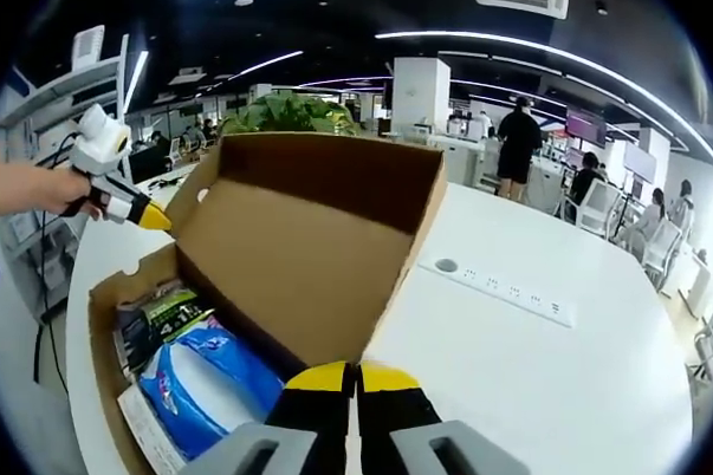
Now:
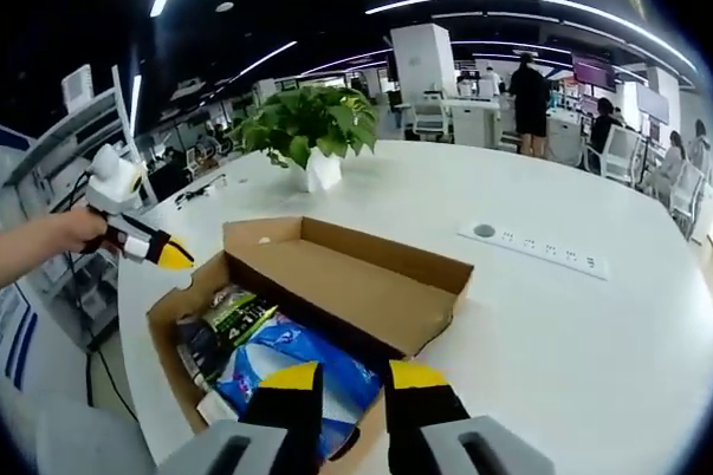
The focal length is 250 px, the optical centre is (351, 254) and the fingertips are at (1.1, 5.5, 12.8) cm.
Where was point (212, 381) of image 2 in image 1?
[136, 374]
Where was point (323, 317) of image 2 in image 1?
[254, 328]
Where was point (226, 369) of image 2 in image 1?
[150, 365]
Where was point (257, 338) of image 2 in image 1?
[184, 339]
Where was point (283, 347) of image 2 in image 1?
[206, 353]
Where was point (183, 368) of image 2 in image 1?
[115, 356]
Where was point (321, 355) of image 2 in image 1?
[244, 368]
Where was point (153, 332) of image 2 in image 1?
[91, 313]
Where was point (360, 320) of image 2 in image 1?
[289, 338]
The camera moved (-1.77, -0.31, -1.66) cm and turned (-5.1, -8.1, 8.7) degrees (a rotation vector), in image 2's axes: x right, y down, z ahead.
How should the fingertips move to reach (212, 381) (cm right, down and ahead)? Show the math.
Same point in image 1: (136, 374)
Lens distortion: too large to triangulate
Estimated depth ≈ 18.3 cm
Right of the camera ≈ -12.9 cm
Down from the camera ≈ 11.8 cm
Offset = (right, down, depth) − fingertips = (-12.9, 11.8, 18.3) − (1.1, 5.5, 12.8) = (-14.0, 6.3, 5.5) cm
Between the fingers? no
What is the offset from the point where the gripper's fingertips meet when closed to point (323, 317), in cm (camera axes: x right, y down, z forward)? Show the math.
Same point in image 1: (254, 328)
Lens distortion: too large to triangulate
Estimated depth ≈ 21.2 cm
Right of the camera ≈ -2.5 cm
Down from the camera ≈ 5.5 cm
Offset = (right, down, depth) − fingertips = (-2.5, 5.5, 21.2) − (1.1, 5.5, 12.8) = (-3.6, 0.0, 8.4) cm
Between the fingers? no
